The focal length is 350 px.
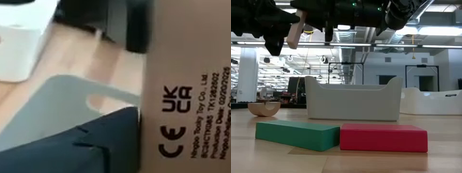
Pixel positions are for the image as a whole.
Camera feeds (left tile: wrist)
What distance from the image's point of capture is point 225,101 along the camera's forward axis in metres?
0.102

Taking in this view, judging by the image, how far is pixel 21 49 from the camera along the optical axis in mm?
442

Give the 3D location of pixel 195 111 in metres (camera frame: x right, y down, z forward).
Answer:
(0.024, 0.008, 0.103)

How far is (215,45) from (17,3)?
100 mm

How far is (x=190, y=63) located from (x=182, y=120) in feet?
0.057

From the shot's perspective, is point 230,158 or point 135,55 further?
point 135,55

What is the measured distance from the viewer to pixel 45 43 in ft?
1.911

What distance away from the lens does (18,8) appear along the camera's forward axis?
59.0cm

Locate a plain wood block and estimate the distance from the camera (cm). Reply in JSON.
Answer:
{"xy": [210, 30], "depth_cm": 9.8}

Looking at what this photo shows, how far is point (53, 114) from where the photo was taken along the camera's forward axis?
1.195 feet

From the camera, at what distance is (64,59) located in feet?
1.843

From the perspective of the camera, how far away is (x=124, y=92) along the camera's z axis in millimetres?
353

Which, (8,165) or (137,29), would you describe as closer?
(8,165)

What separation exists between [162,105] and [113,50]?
1.749 feet

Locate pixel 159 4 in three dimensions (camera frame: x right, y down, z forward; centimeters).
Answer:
(1.3, -2.3, 9.7)

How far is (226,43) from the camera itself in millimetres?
99
